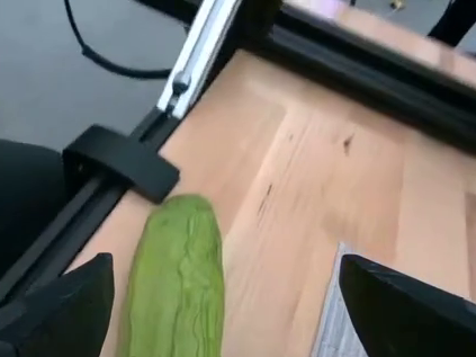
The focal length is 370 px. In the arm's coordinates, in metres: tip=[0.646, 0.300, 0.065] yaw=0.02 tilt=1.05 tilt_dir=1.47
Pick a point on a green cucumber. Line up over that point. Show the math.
Green cucumber: pixel (170, 345)
Going straight down, the gripper lands at: (211, 305)
Offset right in the picture ≈ -0.014 m
Offset up in the picture ≈ -0.015 m
Picture right, in the arm's axes = (cos(yaw), sin(yaw)) = (cos(0.02), sin(0.02)) = (1.000, 0.020)
Picture up, in the arm's axes = (-sin(yaw), cos(yaw)) = (-0.020, 1.000)
Move = offset right * picture right + offset up * picture up = -0.014 * (1.000, 0.020) + (-0.015) * (-0.020, 1.000) = (-0.014, -0.015) m
Target = tip + move = (0.646, 0.300) + (-0.014, -0.015) = (0.632, 0.285) m
Distance to move = sqrt((-0.014)^2 + (-0.015)^2) = 0.021 m
Lined up before moving (within 0.02 m)? 0.021 >= 0.02, so no
